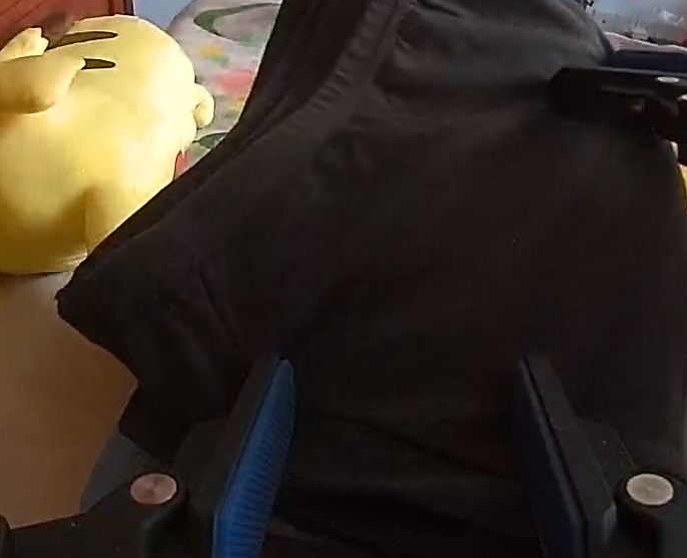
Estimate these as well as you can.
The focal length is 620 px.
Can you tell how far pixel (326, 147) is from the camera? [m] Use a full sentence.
Pixel (326, 147) appears at a camera distance of 0.152 meters.
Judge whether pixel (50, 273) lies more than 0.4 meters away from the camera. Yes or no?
yes
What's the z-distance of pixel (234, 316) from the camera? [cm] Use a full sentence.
Pixel (234, 316) appears at a camera distance of 13.6 centimeters.
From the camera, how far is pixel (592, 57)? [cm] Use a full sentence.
In this image, the depth of pixel (592, 57) is roughly 17.8 centimeters.
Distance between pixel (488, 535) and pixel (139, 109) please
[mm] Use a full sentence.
Taking depth into account, pixel (488, 535) and pixel (139, 109) are 532 millimeters apart.
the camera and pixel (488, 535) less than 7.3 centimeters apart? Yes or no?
no
